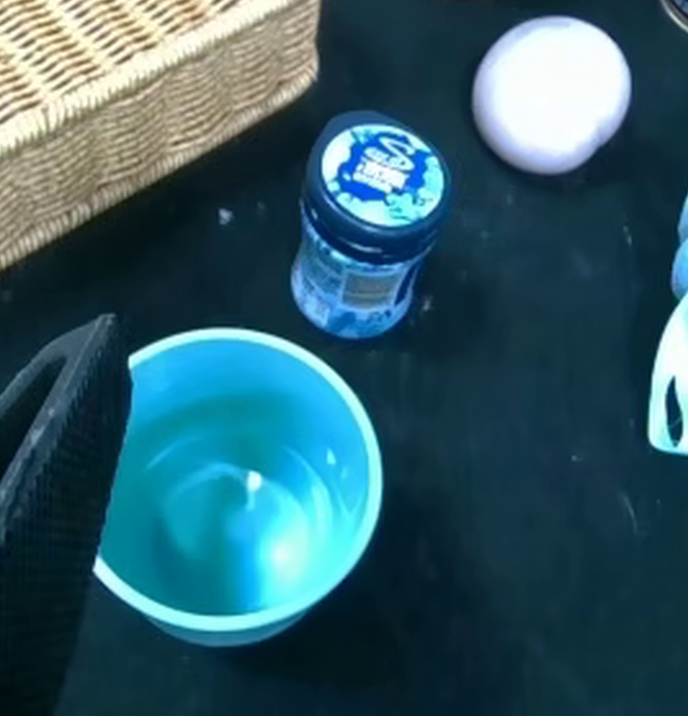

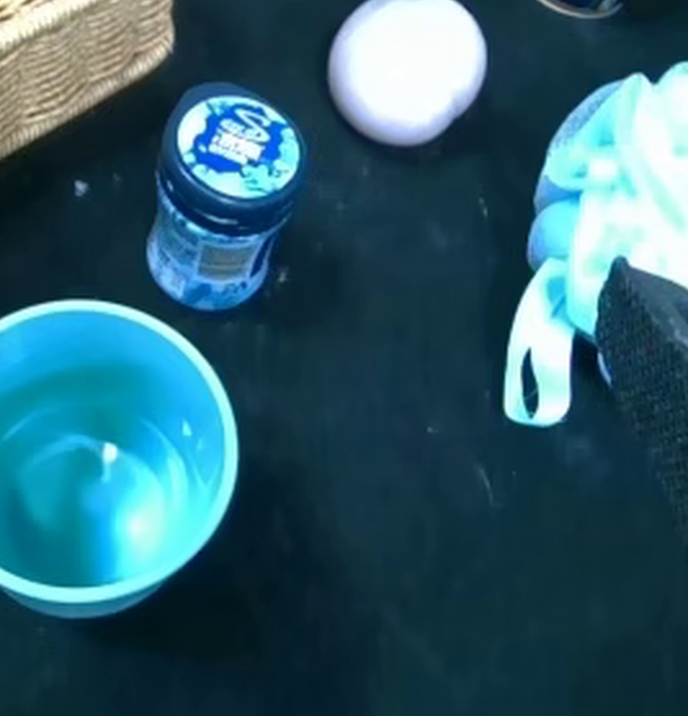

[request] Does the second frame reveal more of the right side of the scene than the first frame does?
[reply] yes
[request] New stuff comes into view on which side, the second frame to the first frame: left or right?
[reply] left
